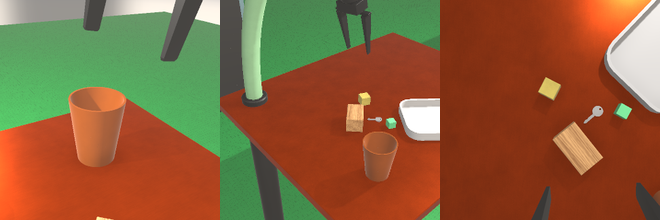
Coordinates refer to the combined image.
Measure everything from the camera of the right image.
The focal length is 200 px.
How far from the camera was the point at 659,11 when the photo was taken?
1.301 ft

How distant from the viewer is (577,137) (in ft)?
1.188

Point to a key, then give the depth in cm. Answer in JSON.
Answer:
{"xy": [595, 113], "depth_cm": 40.3}

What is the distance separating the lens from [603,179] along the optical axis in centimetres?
40.2

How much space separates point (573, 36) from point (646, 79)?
0.570ft

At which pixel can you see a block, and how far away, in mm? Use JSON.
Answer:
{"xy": [577, 148], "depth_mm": 362}

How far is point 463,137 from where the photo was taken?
1.400 feet

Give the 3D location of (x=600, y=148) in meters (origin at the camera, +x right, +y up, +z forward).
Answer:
(0.105, -0.079, 0.404)

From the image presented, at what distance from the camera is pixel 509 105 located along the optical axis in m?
0.421

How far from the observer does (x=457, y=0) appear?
433 millimetres

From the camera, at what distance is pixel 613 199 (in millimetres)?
400

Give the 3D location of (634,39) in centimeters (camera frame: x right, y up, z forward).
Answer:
(17.5, 14.5, 40.0)

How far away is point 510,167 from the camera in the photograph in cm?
41.8

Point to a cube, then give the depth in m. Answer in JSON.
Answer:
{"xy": [549, 88], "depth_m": 0.383}
